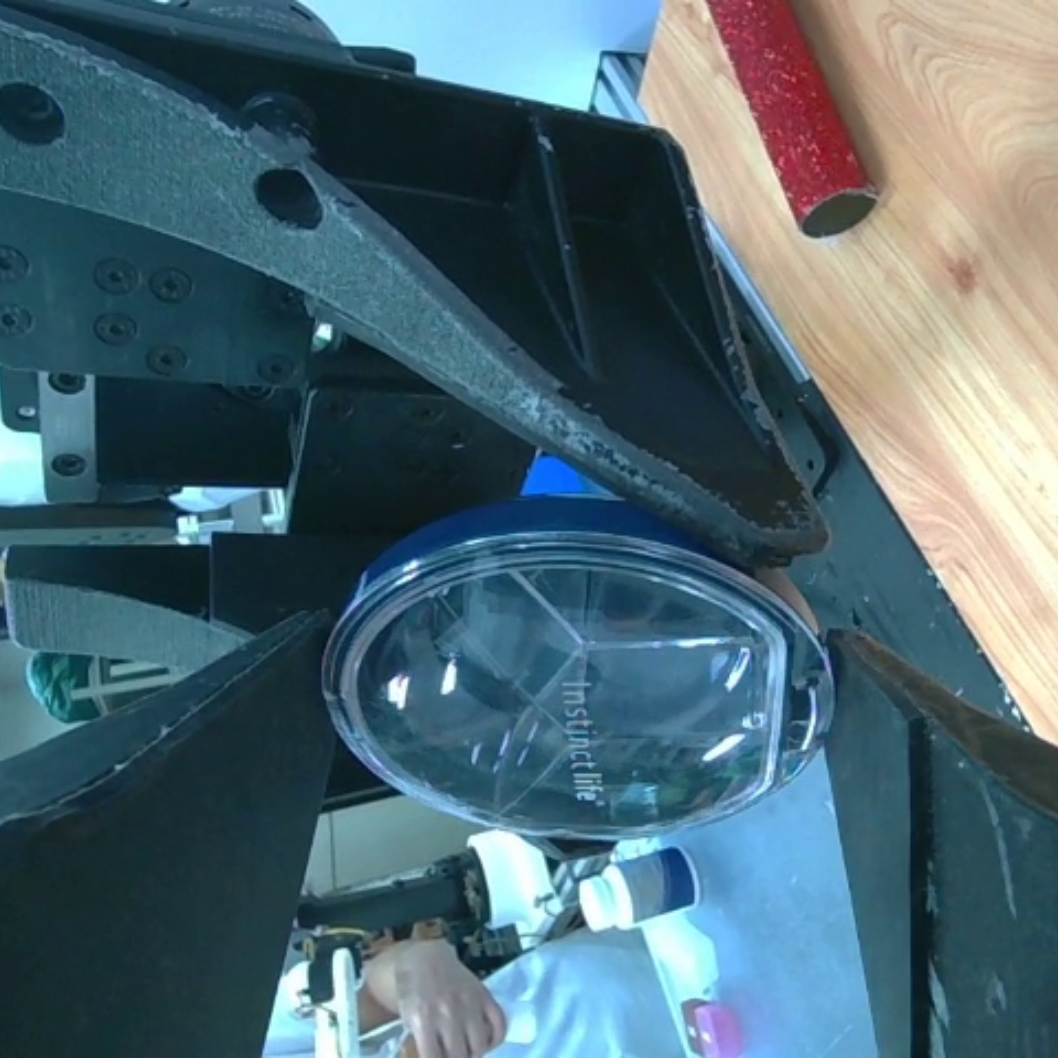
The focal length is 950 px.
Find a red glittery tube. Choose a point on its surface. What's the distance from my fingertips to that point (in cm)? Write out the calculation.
Where the fingertips would meet: pixel (581, 638), depth: about 14.9 cm
Red glittery tube: pixel (825, 181), depth: about 45.3 cm
Forward = object depth - fingertip depth = 45.3 - 14.9 = 30.4 cm
Right of the fingertips: about 10.5 cm
Down from the fingertips: about -18.2 cm
Distance = sqrt(forward^2 + right^2 + down^2) = sqrt(30.4^2 + 10.5^2 + (-18.2)^2) = 37.0 cm
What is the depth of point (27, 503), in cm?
18.5
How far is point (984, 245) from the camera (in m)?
0.406
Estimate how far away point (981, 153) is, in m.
0.400
